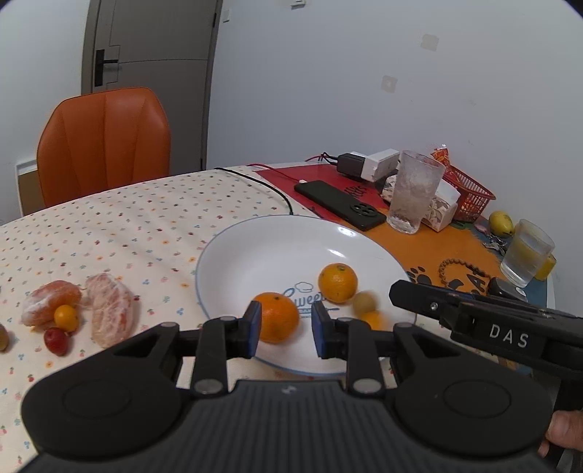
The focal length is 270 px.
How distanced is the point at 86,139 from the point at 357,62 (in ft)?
3.129

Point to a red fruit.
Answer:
(57, 340)

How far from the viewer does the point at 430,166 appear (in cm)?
35.5

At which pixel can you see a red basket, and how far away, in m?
(466, 193), 0.467 m

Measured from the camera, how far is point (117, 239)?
0.966ft

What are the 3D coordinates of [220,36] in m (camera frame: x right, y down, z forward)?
(-0.449, -1.362, 1.365)

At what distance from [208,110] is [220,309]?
185.5cm

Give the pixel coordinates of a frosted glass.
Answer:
(412, 193)

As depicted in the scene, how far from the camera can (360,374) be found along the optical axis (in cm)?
6.4

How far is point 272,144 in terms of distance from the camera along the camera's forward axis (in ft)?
4.125

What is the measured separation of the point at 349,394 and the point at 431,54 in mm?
870

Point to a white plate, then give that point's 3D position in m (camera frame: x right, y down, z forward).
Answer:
(233, 255), at (-0.056, 0.013, 0.275)

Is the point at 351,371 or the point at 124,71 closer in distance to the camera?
the point at 351,371

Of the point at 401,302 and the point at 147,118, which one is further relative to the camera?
the point at 147,118

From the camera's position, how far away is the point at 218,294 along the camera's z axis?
22.8 centimetres

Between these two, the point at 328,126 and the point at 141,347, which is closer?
the point at 141,347

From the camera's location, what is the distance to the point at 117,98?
689mm

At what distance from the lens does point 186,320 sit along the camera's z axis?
0.220 meters

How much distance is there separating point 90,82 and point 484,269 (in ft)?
6.363

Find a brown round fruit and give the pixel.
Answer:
[364,302]

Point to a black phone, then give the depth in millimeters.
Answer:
(341,204), 455 millimeters

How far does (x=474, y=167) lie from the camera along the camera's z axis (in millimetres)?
589

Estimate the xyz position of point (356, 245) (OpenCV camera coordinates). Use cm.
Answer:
(8.0, 0.3, 31.0)
